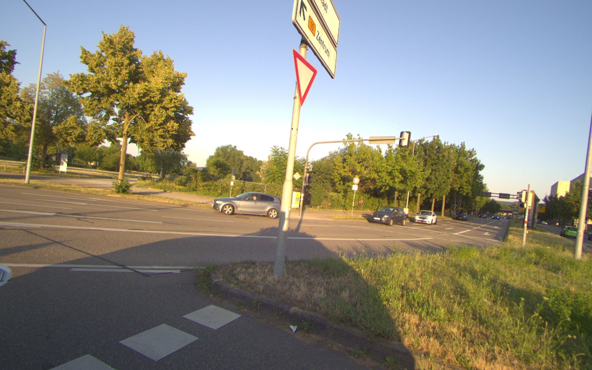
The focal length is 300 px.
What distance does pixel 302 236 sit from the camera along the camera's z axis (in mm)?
11554

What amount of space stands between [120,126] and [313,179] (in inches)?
721

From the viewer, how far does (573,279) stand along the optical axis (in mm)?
6649

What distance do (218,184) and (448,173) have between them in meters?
36.7

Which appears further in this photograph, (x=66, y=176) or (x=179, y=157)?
(x=179, y=157)

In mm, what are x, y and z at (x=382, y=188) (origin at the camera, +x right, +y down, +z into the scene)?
(10263, -591, 36587)

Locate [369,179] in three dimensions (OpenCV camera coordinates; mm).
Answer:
(8735, -1589, 36685)

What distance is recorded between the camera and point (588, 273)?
25.6 ft

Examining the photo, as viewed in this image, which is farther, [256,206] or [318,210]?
[318,210]

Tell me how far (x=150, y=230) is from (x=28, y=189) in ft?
45.3

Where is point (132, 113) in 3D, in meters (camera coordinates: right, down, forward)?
(-11.89, -5.51, 21.90)

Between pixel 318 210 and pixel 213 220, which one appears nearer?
pixel 213 220

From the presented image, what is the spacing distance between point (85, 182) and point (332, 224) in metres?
21.5

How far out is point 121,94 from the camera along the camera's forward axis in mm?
18655

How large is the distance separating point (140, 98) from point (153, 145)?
10.7 ft

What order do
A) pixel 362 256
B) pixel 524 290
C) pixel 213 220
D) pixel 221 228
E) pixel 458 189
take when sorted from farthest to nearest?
pixel 458 189 > pixel 213 220 > pixel 221 228 > pixel 362 256 > pixel 524 290

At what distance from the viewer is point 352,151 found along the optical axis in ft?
105

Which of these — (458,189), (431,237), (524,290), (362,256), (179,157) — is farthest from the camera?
(458,189)

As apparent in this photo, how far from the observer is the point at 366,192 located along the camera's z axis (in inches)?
1628

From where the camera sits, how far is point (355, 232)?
51.1 feet

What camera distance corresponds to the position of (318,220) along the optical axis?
21.7 metres

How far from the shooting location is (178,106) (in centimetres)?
1946

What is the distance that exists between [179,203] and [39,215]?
435 inches
